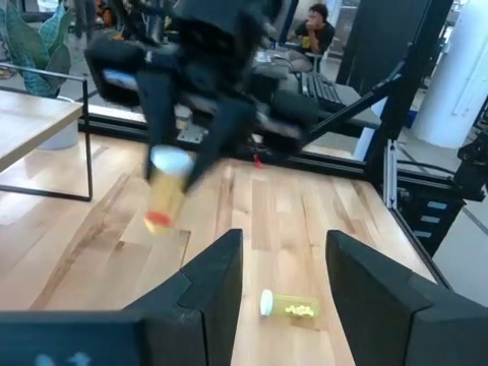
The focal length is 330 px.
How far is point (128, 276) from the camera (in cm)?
37.3
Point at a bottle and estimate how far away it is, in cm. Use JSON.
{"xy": [164, 191], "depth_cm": 23.1}
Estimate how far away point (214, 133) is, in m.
0.241
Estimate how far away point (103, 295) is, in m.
0.344
